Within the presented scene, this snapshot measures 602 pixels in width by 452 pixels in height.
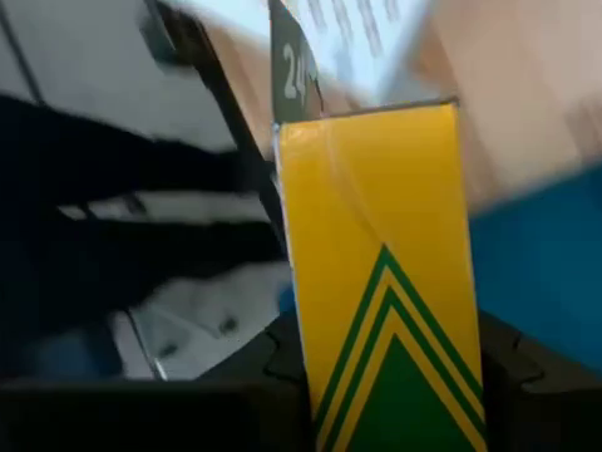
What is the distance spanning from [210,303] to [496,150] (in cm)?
140.2

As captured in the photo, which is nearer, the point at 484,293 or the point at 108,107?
the point at 484,293

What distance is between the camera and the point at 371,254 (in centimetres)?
6.1

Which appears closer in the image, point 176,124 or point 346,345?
point 346,345

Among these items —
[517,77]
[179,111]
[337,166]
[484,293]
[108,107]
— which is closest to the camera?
[337,166]

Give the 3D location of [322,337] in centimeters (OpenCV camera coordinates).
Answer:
(0.4, 1.7, 6.3)

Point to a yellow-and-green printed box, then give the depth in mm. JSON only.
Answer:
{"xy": [376, 276], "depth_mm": 61}

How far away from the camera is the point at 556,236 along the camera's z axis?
26.4 cm

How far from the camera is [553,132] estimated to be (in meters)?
0.26

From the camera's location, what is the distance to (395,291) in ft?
0.20

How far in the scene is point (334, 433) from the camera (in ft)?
0.21

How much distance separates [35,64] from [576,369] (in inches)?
91.80

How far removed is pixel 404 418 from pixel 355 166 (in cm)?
4.0

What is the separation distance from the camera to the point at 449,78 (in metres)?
0.28

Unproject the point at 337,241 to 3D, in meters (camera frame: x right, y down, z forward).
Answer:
(0.006, 0.002, 0.061)

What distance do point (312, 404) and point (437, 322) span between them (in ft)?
0.08

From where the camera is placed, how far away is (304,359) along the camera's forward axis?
2.50 inches

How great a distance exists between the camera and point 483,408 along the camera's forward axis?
0.200ft
